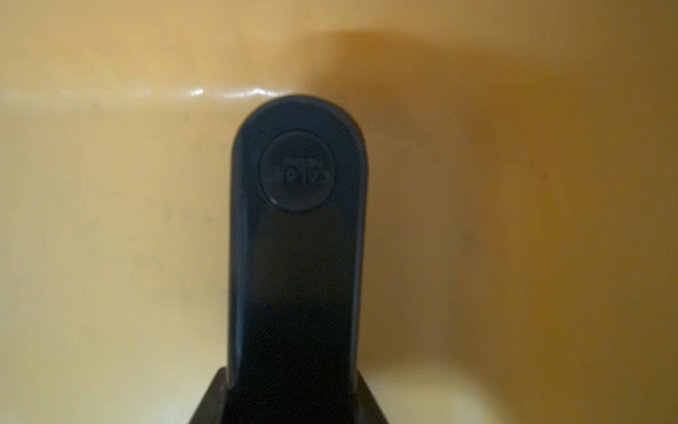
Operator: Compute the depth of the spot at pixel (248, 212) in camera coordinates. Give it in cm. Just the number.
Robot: 7.1
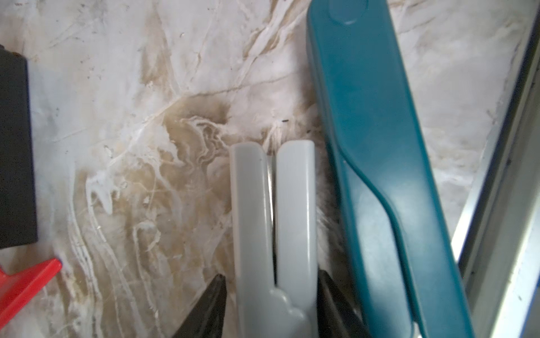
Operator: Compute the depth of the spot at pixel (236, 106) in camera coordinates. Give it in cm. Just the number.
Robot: 11.3
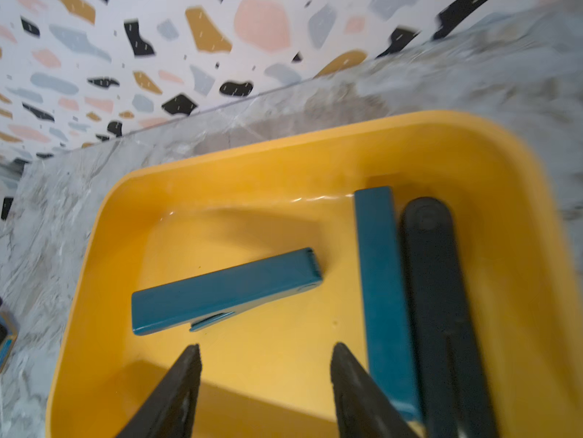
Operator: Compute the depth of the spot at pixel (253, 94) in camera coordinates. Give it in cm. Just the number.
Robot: 33.9
